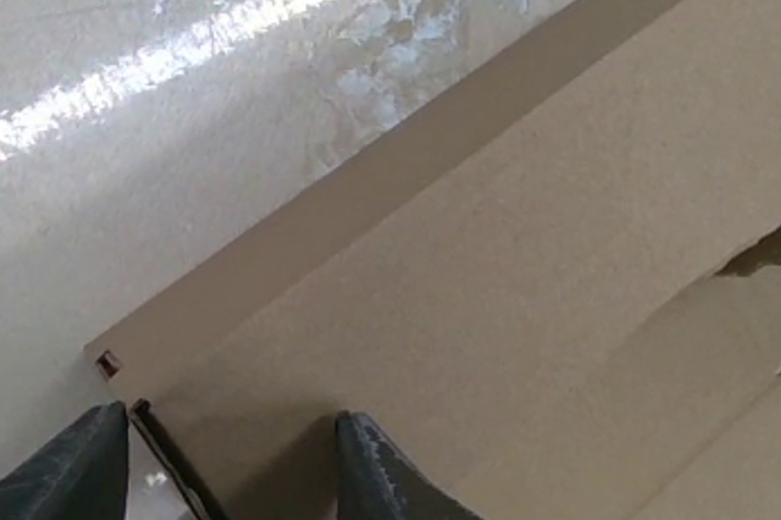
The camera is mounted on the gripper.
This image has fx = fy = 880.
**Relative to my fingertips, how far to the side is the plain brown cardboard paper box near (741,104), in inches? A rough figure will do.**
right 4 in

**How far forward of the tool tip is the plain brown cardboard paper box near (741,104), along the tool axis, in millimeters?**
about 57 mm

